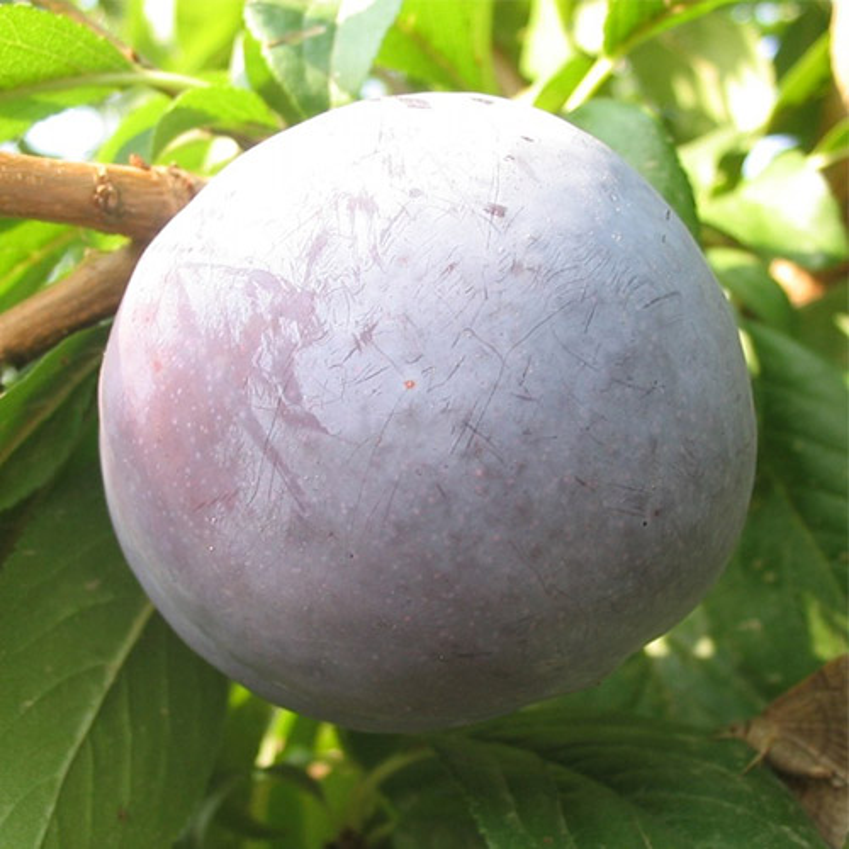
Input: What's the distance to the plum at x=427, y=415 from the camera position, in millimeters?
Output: 146 millimeters, roughly.
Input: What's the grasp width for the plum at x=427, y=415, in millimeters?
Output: 57 millimeters, roughly.
